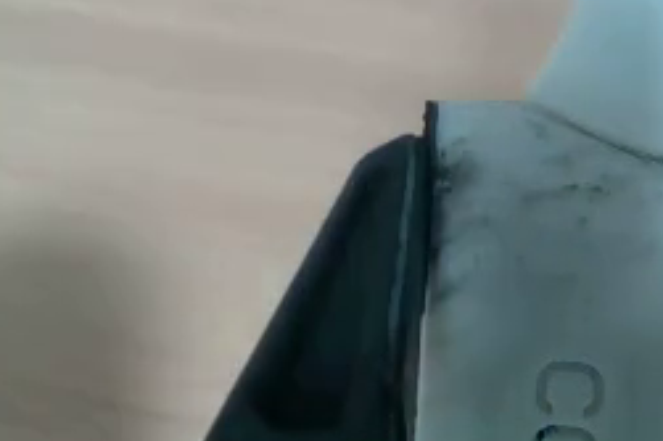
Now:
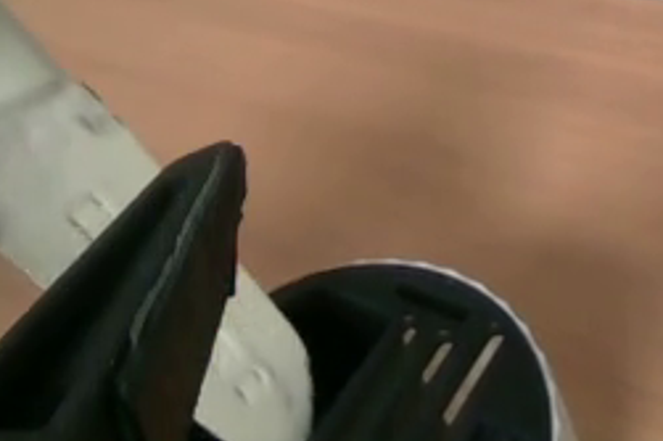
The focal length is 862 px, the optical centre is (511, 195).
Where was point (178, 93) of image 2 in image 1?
out of view
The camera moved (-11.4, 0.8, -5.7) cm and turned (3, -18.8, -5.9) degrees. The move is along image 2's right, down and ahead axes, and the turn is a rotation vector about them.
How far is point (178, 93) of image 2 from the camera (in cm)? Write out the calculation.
Match in image 1: out of view, so can't triangulate
Depth ≈ 80.0 cm
